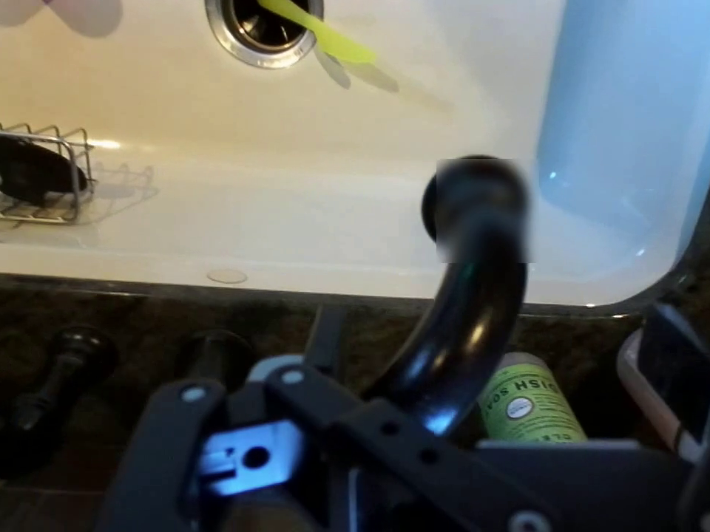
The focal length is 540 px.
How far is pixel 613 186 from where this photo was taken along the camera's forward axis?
481mm

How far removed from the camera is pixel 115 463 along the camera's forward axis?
44.6cm

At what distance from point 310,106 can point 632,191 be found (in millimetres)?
324

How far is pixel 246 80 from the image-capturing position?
22.04 inches

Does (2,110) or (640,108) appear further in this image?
(2,110)

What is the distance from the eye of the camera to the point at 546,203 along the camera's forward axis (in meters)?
0.563

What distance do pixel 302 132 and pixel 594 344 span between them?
356 millimetres

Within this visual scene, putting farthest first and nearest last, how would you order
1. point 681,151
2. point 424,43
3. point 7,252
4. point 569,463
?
point 424,43 > point 7,252 > point 681,151 > point 569,463

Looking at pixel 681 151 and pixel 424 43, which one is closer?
pixel 681 151

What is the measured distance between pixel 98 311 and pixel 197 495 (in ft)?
1.200

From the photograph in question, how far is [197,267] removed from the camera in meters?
0.439

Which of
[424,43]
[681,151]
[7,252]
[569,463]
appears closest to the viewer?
[569,463]

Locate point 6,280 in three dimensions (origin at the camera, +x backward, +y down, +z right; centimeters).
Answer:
(-41.1, 1.0, -25.2)

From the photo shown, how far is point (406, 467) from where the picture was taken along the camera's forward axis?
0.081 meters

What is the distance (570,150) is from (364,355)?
30.6 cm

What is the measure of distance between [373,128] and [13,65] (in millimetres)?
353

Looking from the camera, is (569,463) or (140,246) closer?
(569,463)

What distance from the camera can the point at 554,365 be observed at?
1.428 ft

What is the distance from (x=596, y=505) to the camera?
8.0cm

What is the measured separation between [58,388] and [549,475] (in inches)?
14.45

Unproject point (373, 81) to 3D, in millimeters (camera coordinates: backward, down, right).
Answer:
(-559, -190, 20)

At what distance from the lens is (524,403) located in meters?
0.370

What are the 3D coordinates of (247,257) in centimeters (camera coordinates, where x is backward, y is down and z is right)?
(-45.3, -0.7, -8.8)
